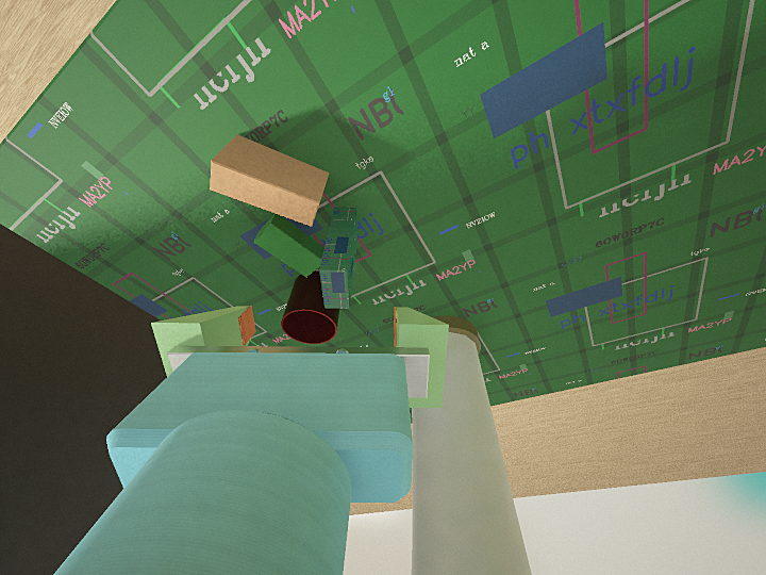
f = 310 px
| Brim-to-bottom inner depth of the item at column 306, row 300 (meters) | 0.05 |
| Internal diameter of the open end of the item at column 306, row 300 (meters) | 0.05 |
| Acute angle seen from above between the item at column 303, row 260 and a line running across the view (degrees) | 46 |
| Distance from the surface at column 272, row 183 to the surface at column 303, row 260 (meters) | 0.09 |
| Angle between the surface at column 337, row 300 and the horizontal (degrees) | 0 |
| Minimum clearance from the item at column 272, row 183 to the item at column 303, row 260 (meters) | 0.03 |
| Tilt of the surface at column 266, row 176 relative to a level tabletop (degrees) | 89 |
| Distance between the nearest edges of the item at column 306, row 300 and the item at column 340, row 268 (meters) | 0.04 |
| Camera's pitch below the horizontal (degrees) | 46 |
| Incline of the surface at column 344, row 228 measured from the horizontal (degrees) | 90 |
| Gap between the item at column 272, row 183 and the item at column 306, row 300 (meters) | 0.08 |
